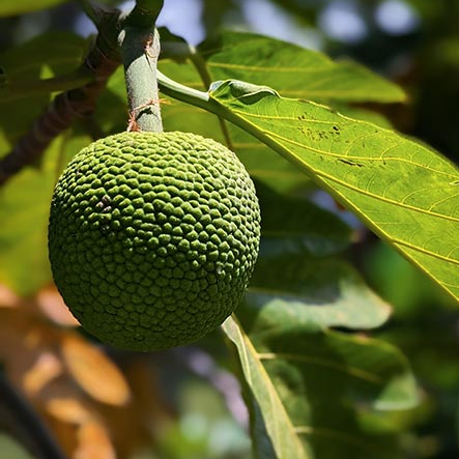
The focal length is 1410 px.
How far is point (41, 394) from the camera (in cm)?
135.0
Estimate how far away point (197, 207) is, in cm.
81.4
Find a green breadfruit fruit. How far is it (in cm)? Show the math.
Location: (152, 237)
Endpoints: (113, 345), (190, 136)
Size in the image = √((190 − 113)² + (345 − 136)²) = 223 px
Physical size ≈ 12.9 cm
Distance from the camera = focal length × physical size ÷ size in the image = 1410 × 12.9 ÷ 223 = 81.6 cm
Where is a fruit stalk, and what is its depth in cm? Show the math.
Location: (141, 77)
Endpoints: (137, 27), (146, 131)
Size in the image = √((146 − 137)² + (131 − 27)²) = 104 px
Physical size ≈ 6.3 cm
Distance from the camera = focal length × physical size ÷ size in the image = 1410 × 6.3 ÷ 104 = 85.4 cm
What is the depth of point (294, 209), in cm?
111.0
